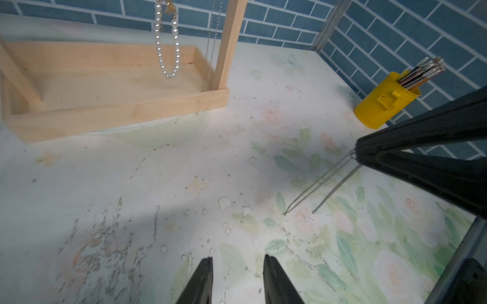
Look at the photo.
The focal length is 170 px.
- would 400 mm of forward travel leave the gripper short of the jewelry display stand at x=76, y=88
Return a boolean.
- false
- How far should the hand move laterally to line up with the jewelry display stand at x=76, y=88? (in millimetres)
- left: 256 mm
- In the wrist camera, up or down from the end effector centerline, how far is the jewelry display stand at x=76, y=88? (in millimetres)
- up: 66 mm
